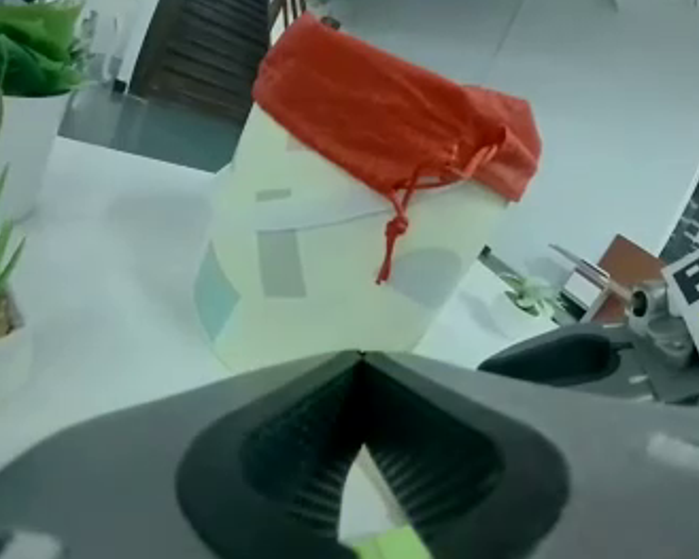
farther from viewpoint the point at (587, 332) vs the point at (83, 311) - The point at (587, 332).
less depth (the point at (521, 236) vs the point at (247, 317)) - The point at (247, 317).
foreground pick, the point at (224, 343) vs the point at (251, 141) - The point at (251, 141).
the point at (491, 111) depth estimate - 10.7 cm.
